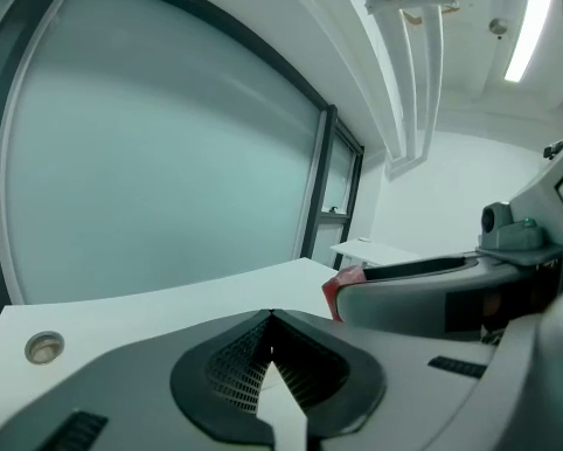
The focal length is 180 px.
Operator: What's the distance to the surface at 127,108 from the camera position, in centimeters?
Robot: 37.8
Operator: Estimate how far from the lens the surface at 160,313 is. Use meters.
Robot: 0.258
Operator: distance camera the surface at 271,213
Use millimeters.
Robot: 1040
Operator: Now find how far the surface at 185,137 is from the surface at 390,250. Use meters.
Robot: 1.542
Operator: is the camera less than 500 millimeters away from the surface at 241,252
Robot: No.
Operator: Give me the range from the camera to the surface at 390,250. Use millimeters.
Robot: 1309
